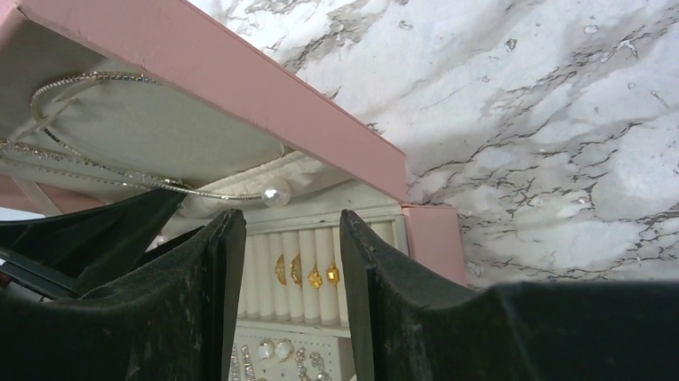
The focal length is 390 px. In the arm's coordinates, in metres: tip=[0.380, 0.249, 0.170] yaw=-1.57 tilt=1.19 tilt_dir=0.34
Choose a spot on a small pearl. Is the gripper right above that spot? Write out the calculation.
Small pearl: at (277, 190)
Spot straight below the gripper: (439, 229)
Offset right in the image ≈ -0.040 m
Offset up in the image ≈ 0.019 m
Image right, in the arm's axes = (cos(yaw), sin(yaw)) = (cos(-1.57), sin(-1.57)) = (0.001, -1.000)
Image up, in the arm's axes = (-sin(yaw), cos(yaw)) = (1.000, 0.001)
Move = offset right × image right + offset up × image up = -0.040 × (0.001, -1.000) + 0.019 × (1.000, 0.001) = (0.019, 0.040) m
New position = tip + move = (0.380, 0.249) + (0.019, 0.040) = (0.399, 0.289) m
Distance to move = √(0.019² + 0.040²) = 0.044 m
Lined up (within 0.02 m)? 0.044 ≥ 0.02, so no
